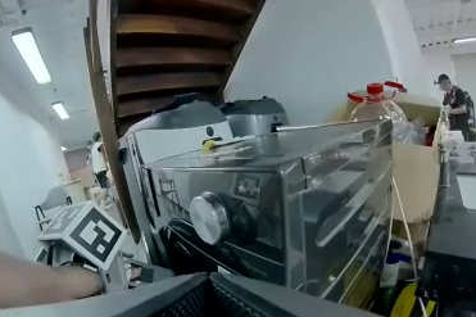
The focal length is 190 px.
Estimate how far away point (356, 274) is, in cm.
28.9
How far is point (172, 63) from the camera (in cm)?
147.7
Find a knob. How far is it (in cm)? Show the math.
Pixel: (209, 217)
Endpoints: (198, 195), (220, 239)
Size in pixels = √((220 - 198)² + (239 - 195)²) = 49 px
Physical size ≈ 5.6 cm
Distance from the camera = focal length × physical size / size in pixels = 190 × 5.6 / 49 = 21.7 cm
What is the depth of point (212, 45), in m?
1.564
